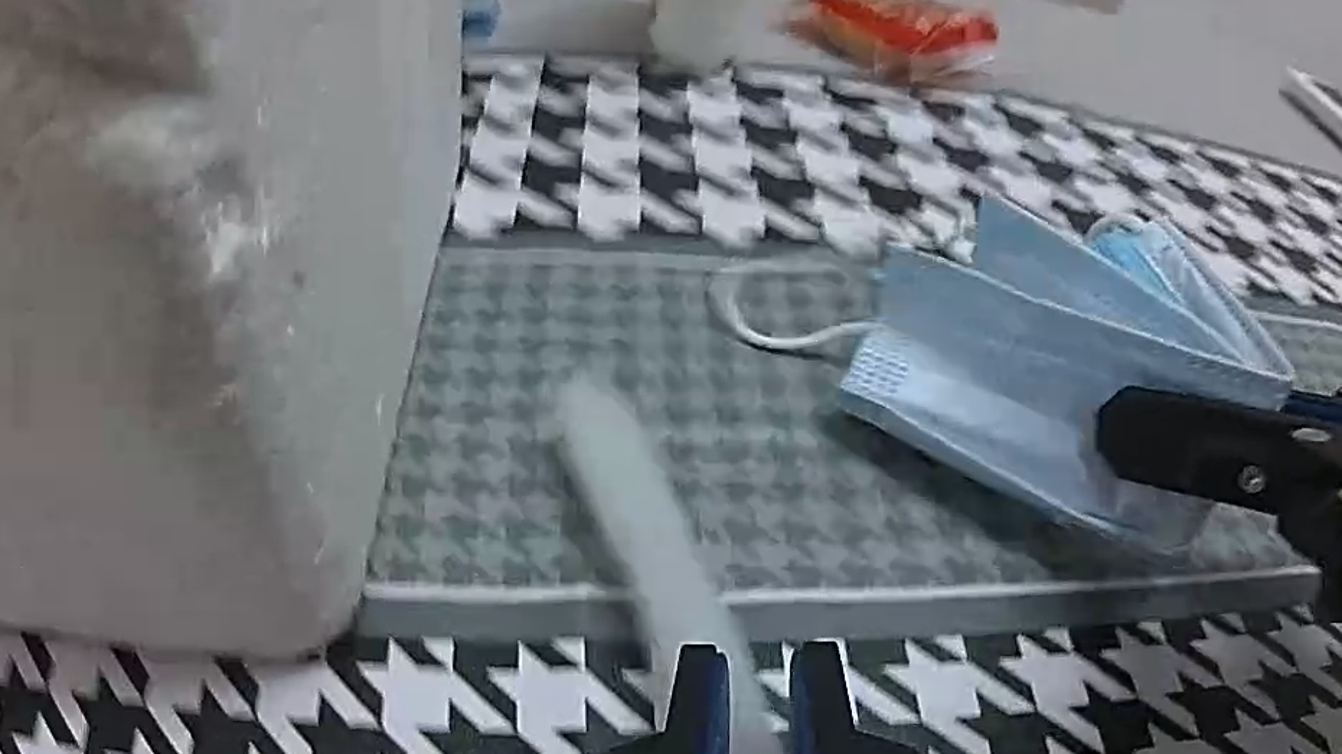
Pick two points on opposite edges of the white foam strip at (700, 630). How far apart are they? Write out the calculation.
True size ≈ 1.7 cm
Edge pixels: (647, 651), (735, 618)
Apparent size = sqrt((735 - 647)^2 + (651 - 618)^2) = 94 px
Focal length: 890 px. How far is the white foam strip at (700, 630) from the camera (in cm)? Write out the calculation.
Distance = focal length * true size / apparent size = 890 * 1.7 / 94 = 16.1 cm
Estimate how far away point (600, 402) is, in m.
0.20
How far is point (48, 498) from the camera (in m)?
0.10
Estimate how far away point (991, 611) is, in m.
0.18
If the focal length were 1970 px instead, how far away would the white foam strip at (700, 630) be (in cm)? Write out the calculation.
Distance = focal length * true size / apparent size = 1970 * 1.7 / 94 = 35.6 cm
